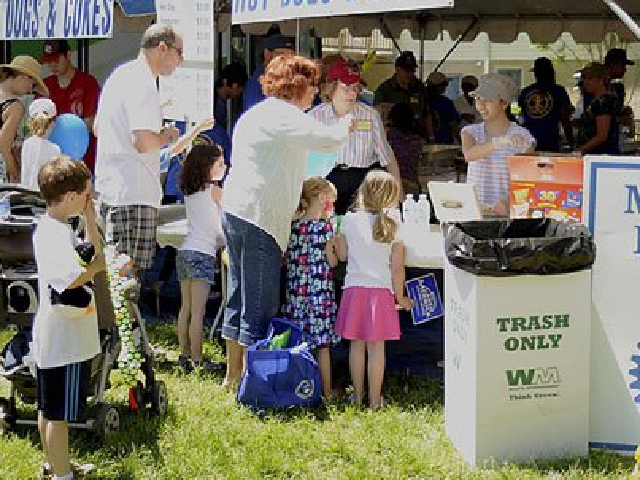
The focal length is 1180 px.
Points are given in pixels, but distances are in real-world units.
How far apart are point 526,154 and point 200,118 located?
2.35 metres

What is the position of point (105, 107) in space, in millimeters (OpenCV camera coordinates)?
(-1178, -730, 6557)

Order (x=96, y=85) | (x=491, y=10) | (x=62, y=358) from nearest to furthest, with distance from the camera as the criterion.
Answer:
(x=62, y=358) → (x=96, y=85) → (x=491, y=10)

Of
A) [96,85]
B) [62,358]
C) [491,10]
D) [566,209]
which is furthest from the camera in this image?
[491,10]

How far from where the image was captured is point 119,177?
6566mm

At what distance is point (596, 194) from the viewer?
17.7 ft

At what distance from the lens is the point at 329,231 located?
6.35 metres

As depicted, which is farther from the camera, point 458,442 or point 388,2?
point 388,2

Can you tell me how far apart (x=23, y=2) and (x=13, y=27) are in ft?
0.82

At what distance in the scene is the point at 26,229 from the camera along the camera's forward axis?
5440 mm

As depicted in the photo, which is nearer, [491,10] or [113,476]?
[113,476]

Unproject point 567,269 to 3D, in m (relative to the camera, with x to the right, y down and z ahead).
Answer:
(1.10, 0.13, 5.20)

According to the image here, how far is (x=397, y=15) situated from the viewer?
1446cm

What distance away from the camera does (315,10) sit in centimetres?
713

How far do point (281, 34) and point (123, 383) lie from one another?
22.9 feet

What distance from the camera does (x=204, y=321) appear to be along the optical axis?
25.8ft

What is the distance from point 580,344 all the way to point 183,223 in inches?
125

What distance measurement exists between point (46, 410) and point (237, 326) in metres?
1.72

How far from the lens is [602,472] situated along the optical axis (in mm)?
5087

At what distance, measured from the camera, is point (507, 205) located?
6.81 meters

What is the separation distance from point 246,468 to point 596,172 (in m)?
2.08

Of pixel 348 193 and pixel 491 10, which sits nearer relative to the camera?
pixel 348 193

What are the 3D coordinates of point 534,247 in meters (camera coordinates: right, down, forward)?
(0.94, 0.03, 5.12)
